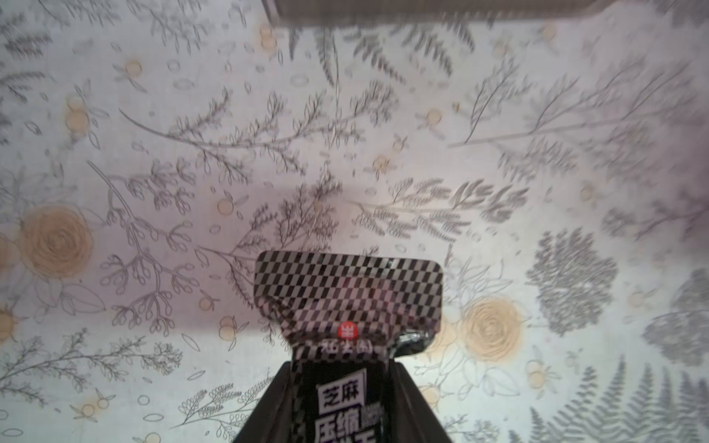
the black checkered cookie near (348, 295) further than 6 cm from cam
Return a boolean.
True
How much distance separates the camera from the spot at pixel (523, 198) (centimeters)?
14.6 cm from the camera.
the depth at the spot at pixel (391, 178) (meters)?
Its depth is about 0.142 m.
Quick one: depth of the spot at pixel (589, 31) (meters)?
Its depth is about 0.144 m.
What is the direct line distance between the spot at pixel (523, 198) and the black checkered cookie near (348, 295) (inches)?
4.9 in or so.
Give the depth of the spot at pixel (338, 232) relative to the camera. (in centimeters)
Estimated at 14.2 cm.
